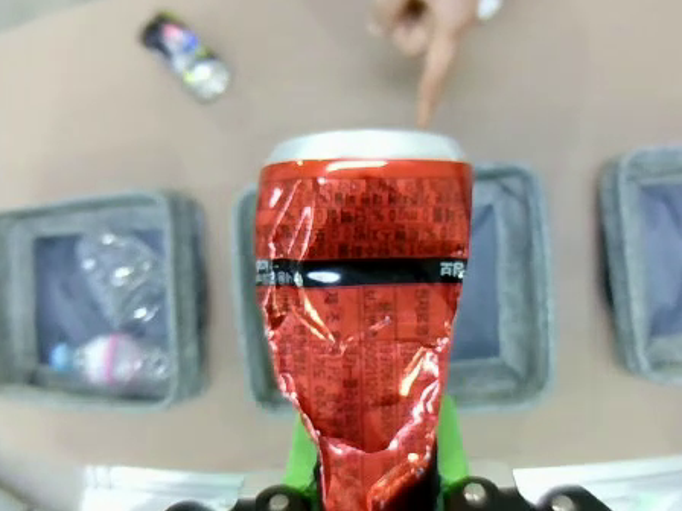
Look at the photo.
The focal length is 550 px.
The crushed red can @ (363, 327) sits 0.109 meters from the camera.
The spot at (366, 450) sits 0.109 meters from the camera.
The spot at (340, 450) sits 0.110 meters from the camera.
The spot at (180, 484) sits 0.757 meters from the camera.
The spot at (180, 393) sits 0.524 meters from the camera.
The spot at (591, 137) sits 0.534 meters from the camera.
